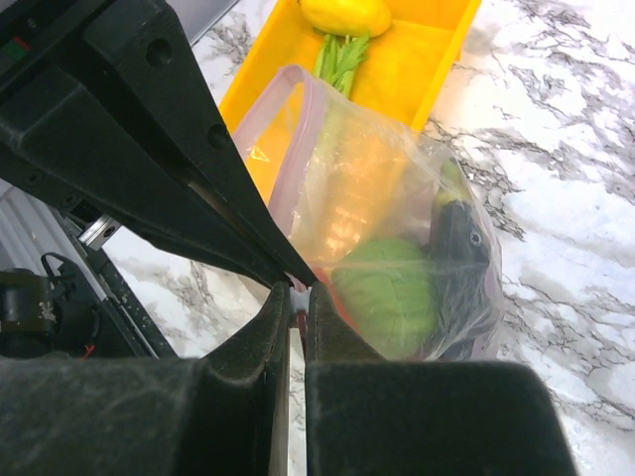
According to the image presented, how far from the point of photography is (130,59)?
9.6cm

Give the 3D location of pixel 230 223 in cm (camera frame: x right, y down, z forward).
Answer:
(-3.3, -0.6, 14.2)

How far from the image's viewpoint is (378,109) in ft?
1.622

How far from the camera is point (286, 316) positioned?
0.369 ft

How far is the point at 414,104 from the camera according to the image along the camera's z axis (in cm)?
48.2

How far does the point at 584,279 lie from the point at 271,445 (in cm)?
42.3

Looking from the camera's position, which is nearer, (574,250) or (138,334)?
(574,250)

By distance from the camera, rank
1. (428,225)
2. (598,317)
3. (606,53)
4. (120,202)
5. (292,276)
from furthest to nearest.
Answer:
(606,53) > (598,317) > (428,225) > (292,276) > (120,202)

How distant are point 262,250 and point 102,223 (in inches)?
2.74

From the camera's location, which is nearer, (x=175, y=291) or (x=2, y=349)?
(x=2, y=349)

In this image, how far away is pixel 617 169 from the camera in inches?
16.07

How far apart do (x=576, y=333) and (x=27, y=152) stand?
444 mm

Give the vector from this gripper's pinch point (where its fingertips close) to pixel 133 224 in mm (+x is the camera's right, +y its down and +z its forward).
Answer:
(-71, -26, 10)

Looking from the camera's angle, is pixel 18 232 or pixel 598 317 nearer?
pixel 598 317

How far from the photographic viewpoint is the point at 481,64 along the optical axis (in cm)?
47.9

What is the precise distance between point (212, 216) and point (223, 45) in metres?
0.554

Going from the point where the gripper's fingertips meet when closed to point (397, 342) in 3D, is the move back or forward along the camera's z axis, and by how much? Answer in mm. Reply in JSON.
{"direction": "forward", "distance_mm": 111}

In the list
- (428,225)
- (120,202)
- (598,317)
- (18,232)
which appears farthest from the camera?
(18,232)

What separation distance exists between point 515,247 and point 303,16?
16.30 inches

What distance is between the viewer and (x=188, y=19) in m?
0.619

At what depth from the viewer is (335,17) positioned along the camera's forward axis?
49.4 cm

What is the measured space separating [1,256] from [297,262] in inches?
25.29

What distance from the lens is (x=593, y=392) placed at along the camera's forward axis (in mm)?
361

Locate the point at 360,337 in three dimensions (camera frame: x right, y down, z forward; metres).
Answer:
(0.010, 0.023, 0.093)

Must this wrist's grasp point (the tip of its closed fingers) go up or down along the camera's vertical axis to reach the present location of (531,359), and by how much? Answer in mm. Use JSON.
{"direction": "down", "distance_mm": 98}

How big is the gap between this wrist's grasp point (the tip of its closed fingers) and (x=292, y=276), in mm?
17

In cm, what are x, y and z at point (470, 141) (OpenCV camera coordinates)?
(17.7, -11.6, 45.6)
